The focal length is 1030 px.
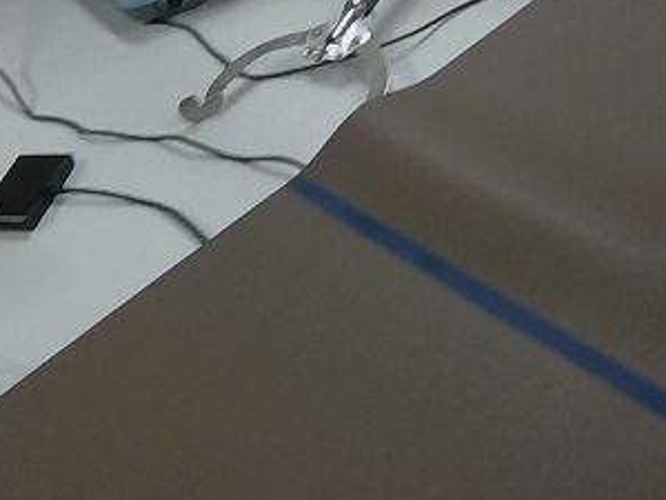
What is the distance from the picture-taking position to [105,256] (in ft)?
2.161

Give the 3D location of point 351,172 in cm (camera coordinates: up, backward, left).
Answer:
(3.8, -50.3, -0.9)

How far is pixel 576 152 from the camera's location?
1.571 feet

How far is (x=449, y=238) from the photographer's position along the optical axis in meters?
0.456

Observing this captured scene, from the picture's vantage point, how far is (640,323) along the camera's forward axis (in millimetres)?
401

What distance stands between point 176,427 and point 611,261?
0.613 feet

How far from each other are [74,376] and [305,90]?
1.156ft

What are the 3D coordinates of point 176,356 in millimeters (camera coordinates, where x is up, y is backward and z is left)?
(-45, -442, 67)

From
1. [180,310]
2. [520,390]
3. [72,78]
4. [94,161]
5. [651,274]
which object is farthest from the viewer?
[72,78]

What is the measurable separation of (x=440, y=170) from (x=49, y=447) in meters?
0.215

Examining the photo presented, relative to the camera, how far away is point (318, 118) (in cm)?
71.4

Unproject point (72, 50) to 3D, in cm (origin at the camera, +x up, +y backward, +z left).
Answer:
(17.0, -85.9, 22.3)

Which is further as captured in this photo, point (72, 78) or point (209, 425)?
point (72, 78)

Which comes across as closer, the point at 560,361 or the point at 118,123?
the point at 560,361

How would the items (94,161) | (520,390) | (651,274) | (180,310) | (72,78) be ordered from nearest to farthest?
(520,390)
(651,274)
(180,310)
(94,161)
(72,78)

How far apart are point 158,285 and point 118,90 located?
362 mm

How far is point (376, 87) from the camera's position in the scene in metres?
0.716

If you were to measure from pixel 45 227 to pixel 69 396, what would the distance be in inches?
10.97

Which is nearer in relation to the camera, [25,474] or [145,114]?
[25,474]

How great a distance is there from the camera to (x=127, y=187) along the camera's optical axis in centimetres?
70.4

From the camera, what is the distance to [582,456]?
0.367 m

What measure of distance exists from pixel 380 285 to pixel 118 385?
0.118 m

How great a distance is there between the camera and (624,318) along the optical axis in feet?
1.327
